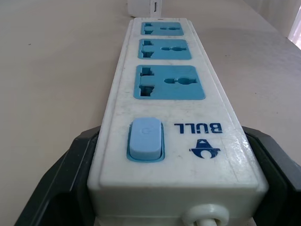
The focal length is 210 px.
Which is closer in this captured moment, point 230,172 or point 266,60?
point 230,172

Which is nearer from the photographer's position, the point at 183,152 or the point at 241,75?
the point at 183,152

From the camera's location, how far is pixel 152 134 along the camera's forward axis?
7.3 centimetres

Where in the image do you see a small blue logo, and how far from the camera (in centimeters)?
[205, 148], 7.3 centimeters

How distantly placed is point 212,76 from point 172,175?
0.225ft

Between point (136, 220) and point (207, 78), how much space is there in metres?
0.077

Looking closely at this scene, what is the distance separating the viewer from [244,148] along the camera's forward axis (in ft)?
0.242

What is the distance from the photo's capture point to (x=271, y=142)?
3.04 inches

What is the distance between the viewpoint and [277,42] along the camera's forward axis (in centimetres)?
24.3

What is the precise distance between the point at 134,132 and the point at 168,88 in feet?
0.124

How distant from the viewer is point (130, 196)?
2.51 inches

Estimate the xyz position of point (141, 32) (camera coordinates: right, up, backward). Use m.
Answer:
(-0.007, 0.066, -0.171)

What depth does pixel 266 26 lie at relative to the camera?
287mm

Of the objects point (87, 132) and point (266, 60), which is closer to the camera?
point (87, 132)

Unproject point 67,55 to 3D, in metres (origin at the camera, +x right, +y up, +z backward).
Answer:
(-0.082, 0.057, -0.206)

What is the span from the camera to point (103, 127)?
8.2 cm

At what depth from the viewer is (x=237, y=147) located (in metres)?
0.073

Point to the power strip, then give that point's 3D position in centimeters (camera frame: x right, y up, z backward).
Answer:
[176, 143], at (0.9, -1.1, -7.4)

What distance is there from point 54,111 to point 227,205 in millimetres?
119
